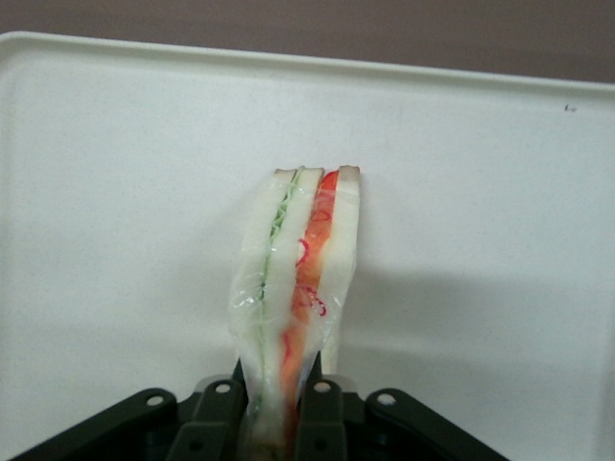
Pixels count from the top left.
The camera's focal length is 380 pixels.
farther one between the point at [554, 320] and the point at [321, 344] = The point at [554, 320].
the point at [217, 55] depth estimate = 8 inches.
the point at [93, 325] distance to camera = 9 inches.
the point at [401, 163] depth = 8 inches.
depth of the point at [571, 413] = 8 inches.
the point at [115, 399] camera range = 9 inches.
